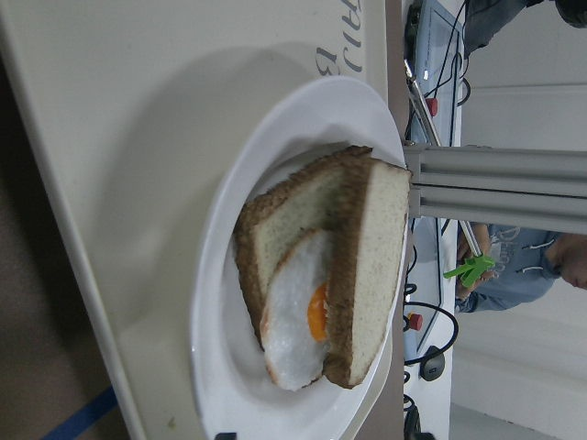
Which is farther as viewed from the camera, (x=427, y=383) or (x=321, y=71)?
(x=427, y=383)

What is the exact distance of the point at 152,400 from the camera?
0.622ft

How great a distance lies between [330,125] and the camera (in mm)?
242

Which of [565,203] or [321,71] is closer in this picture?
[321,71]

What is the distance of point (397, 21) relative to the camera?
36.4cm

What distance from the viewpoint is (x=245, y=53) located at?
212mm

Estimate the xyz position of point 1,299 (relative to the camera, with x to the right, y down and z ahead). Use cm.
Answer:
(-9.3, 2.4, 13.5)

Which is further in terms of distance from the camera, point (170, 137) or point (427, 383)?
point (427, 383)

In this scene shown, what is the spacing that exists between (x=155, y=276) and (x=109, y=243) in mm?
28

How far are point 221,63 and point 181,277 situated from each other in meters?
0.10

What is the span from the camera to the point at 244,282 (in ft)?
0.71

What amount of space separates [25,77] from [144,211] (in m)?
0.07

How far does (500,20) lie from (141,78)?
4.021 ft

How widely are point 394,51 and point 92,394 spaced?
1.096ft

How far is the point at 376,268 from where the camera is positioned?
0.25m

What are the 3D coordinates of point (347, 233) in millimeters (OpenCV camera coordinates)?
(28, 6, 225)

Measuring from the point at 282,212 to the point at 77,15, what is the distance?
0.12 metres

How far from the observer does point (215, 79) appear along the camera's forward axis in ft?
0.65

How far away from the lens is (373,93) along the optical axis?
0.813 feet

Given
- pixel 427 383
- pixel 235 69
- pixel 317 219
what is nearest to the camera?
pixel 235 69

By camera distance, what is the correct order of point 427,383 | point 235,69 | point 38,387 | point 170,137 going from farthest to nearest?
point 427,383
point 235,69
point 170,137
point 38,387

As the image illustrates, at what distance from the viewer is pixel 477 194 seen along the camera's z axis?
0.37 meters

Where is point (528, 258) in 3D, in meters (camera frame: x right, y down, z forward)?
(0.782, 0.118, 1.420)
